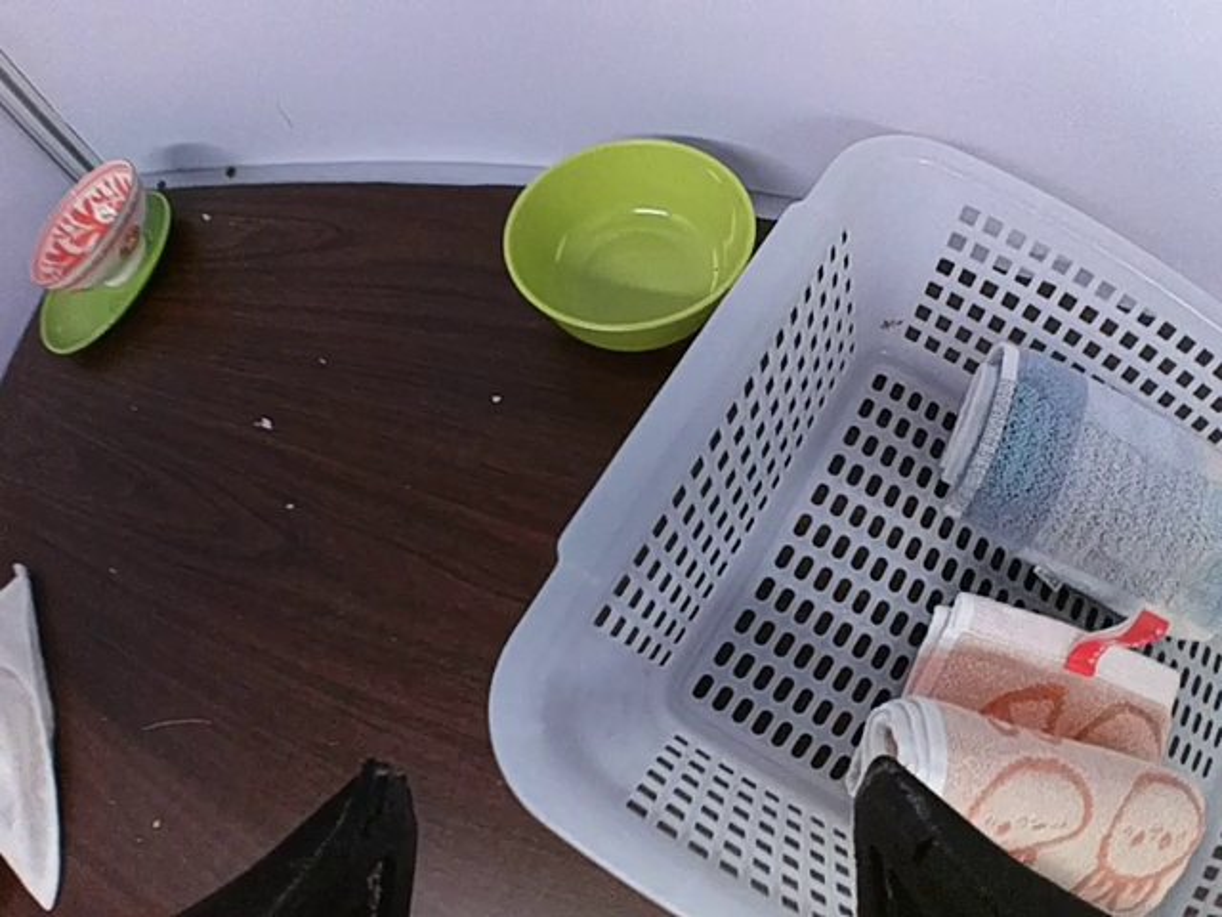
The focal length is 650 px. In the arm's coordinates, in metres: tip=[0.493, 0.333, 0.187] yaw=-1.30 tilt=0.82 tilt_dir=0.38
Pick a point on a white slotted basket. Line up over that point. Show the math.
White slotted basket: at (707, 497)
Going straight down, the gripper lands at: (673, 756)
Error right in the image ≈ 0.016 m
Error up in the image ≈ 0.083 m
Image right, in the arm's axes = (cos(yaw), sin(yaw)) = (cos(-1.30), sin(-1.30)) = (0.267, -0.964)
Image up, in the arm's axes = (-sin(yaw), cos(yaw)) = (0.964, 0.267)
Move = error right × image right + error up × image up = 0.016 × (0.267, -0.964) + 0.083 × (0.964, 0.267) = (0.084, 0.007) m
Target = tip + move = (0.493, 0.333) + (0.084, 0.007) = (0.577, 0.340) m
Distance to move = √(0.084² + 0.007²) = 0.084 m
Lined up before moving (within 0.02 m)? 0.084 ≥ 0.02, so no
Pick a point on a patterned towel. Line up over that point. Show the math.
Patterned towel: at (1041, 791)
Going straight down, the gripper lands at: (673, 756)
Error right in the image ≈ 0.122 m
Error up in the image ≈ -0.024 m
Image right, in the arm's axes = (cos(yaw), sin(yaw)) = (cos(-1.30), sin(-1.30)) = (0.267, -0.964)
Image up, in the arm's axes = (-sin(yaw), cos(yaw)) = (0.964, 0.267)
Move = error right × image right + error up × image up = 0.122 × (0.267, -0.964) + (-0.024) × (0.964, 0.267) = (0.009, -0.124) m
Target = tip + move = (0.493, 0.333) + (0.009, -0.124) = (0.502, 0.209) m
Distance to move = √(0.009² + (-0.124)²) = 0.124 m
Lined up before moving (within 0.02 m)? 0.124 ≥ 0.02, so no
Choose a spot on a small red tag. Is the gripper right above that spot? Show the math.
Small red tag: at (1114, 637)
Going straight down, the gripper lands at: (673, 756)
Error right in the image ≈ 0.161 m
Error up in the image ≈ 0.022 m
Image right, in the arm's axes = (cos(yaw), sin(yaw)) = (cos(-1.30), sin(-1.30)) = (0.267, -0.964)
Image up, in the arm's axes = (-sin(yaw), cos(yaw)) = (0.964, 0.267)
Move = error right × image right + error up × image up = 0.161 × (0.267, -0.964) + 0.022 × (0.964, 0.267) = (0.064, -0.149) m
Target = tip + move = (0.493, 0.333) + (0.064, -0.149) = (0.557, 0.184) m
Distance to move = √(0.064² + (-0.149)²) = 0.162 m
Lined up (within 0.02 m)? 0.162 ≥ 0.02, so no
